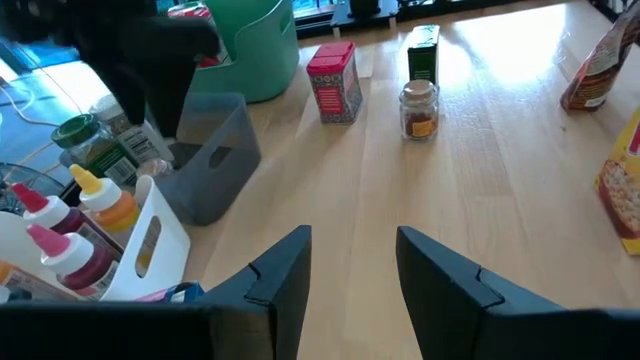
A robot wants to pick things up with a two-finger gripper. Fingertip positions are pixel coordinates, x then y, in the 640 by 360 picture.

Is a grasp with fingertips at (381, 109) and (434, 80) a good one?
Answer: No

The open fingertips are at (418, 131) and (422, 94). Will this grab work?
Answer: Yes

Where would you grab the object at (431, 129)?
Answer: [[387, 114], [452, 109]]

